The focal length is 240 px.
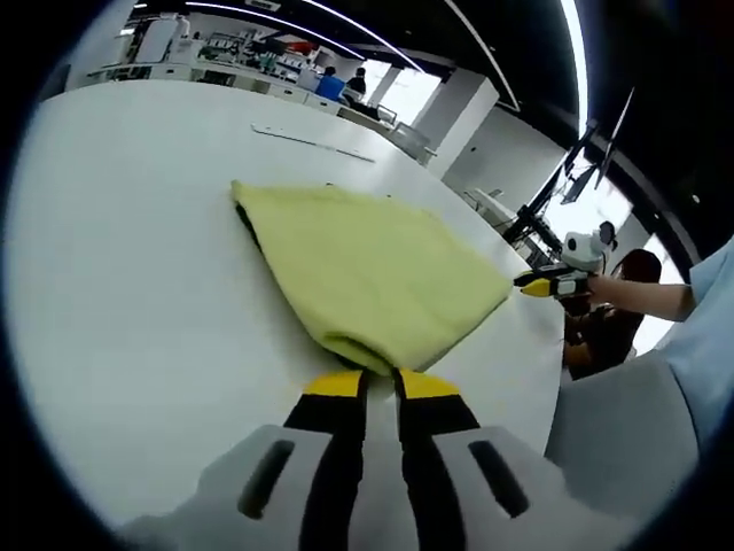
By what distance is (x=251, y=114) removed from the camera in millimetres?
392

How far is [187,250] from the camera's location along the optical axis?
0.12 meters

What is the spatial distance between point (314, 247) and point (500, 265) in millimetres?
409

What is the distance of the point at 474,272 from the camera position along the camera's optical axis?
0.32m

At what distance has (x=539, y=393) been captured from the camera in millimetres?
200

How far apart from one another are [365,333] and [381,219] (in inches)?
6.89

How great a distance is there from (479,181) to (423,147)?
2454 millimetres

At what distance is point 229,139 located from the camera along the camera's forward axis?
256mm

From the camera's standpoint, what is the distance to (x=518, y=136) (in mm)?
3801

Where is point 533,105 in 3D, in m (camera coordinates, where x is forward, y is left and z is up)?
(2.959, -2.839, 2.991)

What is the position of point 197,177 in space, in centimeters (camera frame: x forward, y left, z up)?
(16.8, 17.0, 8.6)

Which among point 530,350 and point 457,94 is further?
point 457,94

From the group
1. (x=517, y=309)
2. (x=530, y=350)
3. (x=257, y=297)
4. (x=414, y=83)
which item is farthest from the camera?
(x=414, y=83)

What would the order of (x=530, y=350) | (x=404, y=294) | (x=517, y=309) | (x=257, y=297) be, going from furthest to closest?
(x=517, y=309) → (x=530, y=350) → (x=404, y=294) → (x=257, y=297)

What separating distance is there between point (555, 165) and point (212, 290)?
526.9 cm

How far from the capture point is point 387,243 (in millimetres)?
245

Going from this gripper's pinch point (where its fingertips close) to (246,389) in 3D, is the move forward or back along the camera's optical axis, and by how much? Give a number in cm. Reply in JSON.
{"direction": "back", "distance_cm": 3.7}

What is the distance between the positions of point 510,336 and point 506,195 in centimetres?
485.1

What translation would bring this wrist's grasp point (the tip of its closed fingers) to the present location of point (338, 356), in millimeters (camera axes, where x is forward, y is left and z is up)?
(2, 19, 2)

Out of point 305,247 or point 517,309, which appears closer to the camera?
point 305,247

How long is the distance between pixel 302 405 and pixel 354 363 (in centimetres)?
5.6

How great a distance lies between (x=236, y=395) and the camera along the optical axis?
0.270 feet

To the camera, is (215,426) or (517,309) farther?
(517,309)

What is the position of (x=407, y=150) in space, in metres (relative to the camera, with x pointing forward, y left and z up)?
(2.637, -0.347, 1.405)

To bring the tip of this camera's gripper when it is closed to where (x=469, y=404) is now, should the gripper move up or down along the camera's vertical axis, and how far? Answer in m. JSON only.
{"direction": "down", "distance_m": 0.048}

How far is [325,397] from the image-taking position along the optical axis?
0.08 meters

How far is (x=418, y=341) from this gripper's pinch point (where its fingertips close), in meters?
0.04
